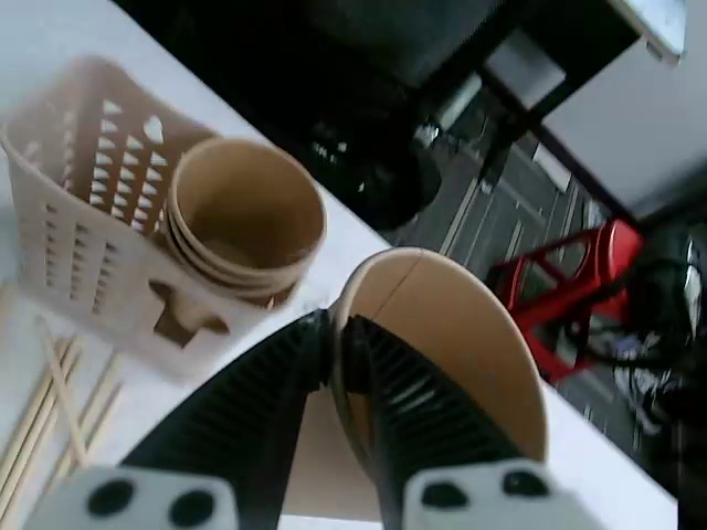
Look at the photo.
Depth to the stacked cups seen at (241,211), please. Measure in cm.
30.7 cm
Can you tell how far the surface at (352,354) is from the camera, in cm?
12.3 cm
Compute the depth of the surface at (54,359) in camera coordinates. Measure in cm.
33.8 cm
